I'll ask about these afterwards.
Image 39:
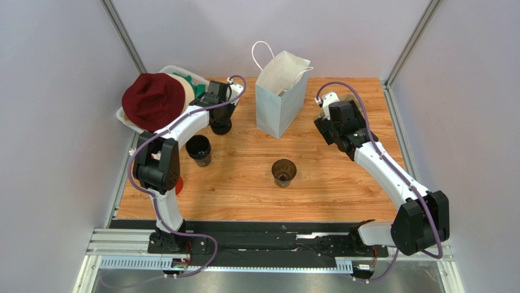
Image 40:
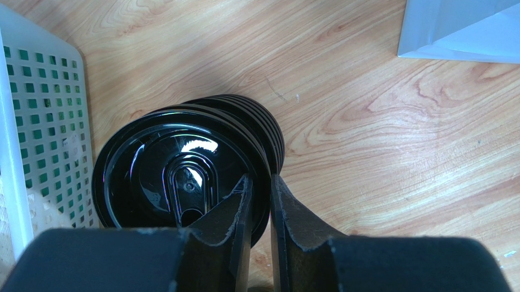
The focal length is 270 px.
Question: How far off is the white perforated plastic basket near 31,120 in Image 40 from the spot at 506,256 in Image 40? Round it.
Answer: Somewhere around 15 in.

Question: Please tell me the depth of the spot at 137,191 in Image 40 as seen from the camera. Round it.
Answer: 6 in from the camera.

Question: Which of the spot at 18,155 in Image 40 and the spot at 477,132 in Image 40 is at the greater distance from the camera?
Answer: It's the spot at 477,132 in Image 40.

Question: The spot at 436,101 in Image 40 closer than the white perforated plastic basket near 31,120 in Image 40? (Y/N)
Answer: N

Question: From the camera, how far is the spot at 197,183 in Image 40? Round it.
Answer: The depth is 6 in.

